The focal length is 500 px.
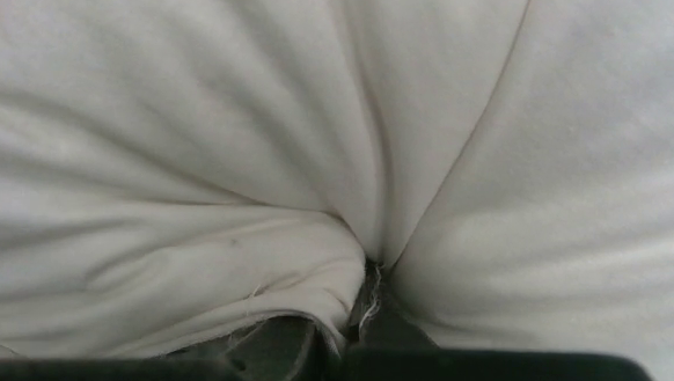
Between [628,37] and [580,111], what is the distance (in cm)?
2.0

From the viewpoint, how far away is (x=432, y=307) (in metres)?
0.12

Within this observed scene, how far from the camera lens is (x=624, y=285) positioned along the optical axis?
121 millimetres

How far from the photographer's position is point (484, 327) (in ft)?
0.40

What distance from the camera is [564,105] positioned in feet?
0.38

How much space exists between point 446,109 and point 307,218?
4.3cm

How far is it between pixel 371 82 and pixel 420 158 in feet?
0.07

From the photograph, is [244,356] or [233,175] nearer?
[244,356]

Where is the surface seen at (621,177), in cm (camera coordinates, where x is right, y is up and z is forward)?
(7.0, 0.3, 11.8)

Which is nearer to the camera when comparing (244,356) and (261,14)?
(244,356)

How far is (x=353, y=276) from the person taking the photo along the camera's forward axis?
0.12 metres

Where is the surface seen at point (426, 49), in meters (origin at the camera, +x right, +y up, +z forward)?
(0.021, 0.033, 0.119)

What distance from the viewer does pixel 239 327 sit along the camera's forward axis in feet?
0.37

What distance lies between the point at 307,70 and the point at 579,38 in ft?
0.21

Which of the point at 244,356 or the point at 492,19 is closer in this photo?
the point at 244,356

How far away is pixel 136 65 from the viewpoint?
11.8cm

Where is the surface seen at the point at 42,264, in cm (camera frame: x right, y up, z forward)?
(-7.2, -1.8, 12.6)

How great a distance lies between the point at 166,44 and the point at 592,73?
3.89 inches

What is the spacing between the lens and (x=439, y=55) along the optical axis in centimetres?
12.0

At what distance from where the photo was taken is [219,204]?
4.91 inches

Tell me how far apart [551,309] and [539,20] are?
70 millimetres
